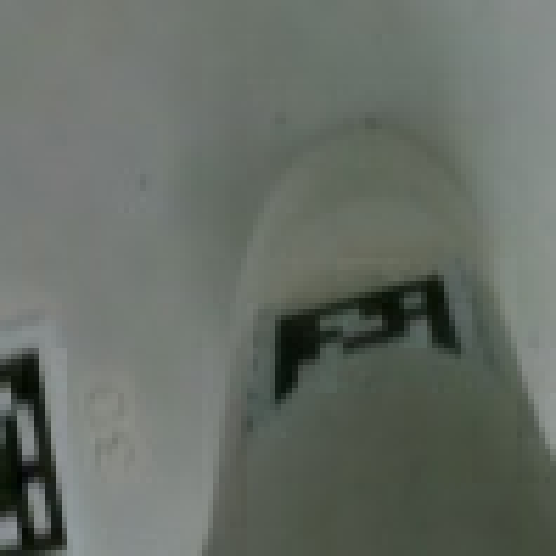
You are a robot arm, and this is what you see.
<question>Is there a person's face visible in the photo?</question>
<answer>No</answer>
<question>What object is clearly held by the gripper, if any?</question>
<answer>No held object is clearly visible</answer>
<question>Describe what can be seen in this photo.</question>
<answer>The photo is a blurry close-up of a pale grey surface, with a rounded, light-coloured shape rising from the bottom edge. A black-and-white patterned marker is partly visible on the rounded shape. Another black-and-white marker is cut off at the left edge, with a faint number beside it.</answer>
<question>How far does pixel x=407, y=30 lie from the point of view of this shot? Tell me briefly.</question>
<answer>Somewhere near 0.136 metres.</answer>
